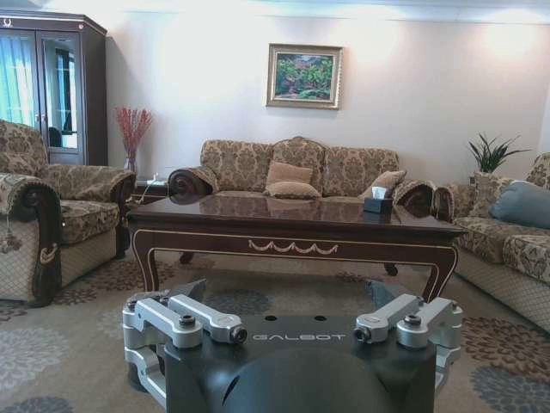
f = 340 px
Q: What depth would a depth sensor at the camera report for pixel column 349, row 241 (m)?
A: 1.72 meters
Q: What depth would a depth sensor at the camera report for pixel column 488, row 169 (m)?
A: 3.41 meters
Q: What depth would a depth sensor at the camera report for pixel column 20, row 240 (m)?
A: 1.62 meters
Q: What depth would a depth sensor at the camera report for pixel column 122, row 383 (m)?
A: 1.19 meters
